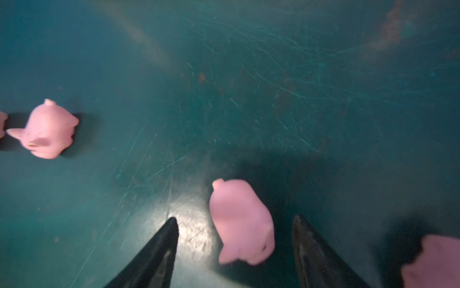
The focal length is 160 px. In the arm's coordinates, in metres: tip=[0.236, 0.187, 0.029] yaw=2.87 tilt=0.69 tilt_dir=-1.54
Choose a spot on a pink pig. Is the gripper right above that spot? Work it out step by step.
Pink pig: pixel (240, 214)
Where the gripper would land: (229, 225)
Gap right in the image ≈ 0.008 m
Gap up in the image ≈ 0.007 m
Image right, in the arm's axes = (cos(yaw), sin(yaw)) = (cos(2.87), sin(2.87)) = (-0.963, 0.268)
Image up, in the arm's axes = (-sin(yaw), cos(yaw)) = (-0.268, -0.963)
Move = gap right · image right + gap up · image up = 0.008 · (-0.963, 0.268) + 0.007 · (-0.268, -0.963) = (-0.010, -0.005) m
Goal = tip + move = (0.236, 0.187) + (-0.010, -0.005) = (0.226, 0.182) m
Distance to move = √((-0.010)² + (-0.005)²) = 0.011 m
Lined up (within 0.02 m)? 0.011 < 0.02, so yes
